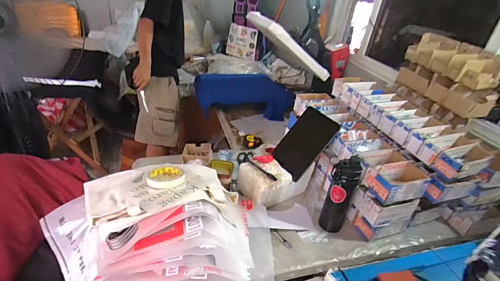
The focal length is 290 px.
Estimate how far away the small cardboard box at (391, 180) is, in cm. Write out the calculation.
Edges: (367, 189), (429, 175)
Physical span ≈ 19.2 cm
Apparent span = √((429 − 367)² + (189 − 175)²) = 64 px
Depth = focal length × physical span / apparent span = 290 × 19.2 / 64 = 87.0 cm
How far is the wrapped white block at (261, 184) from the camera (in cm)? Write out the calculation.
Edges: (240, 164), (284, 193)
Physical span ≈ 18.6 cm
Apparent span = √((284 − 240)² + (193 − 164)²) = 53 px
Depth = focal length × physical span / apparent span = 290 × 18.6 / 53 = 101.8 cm
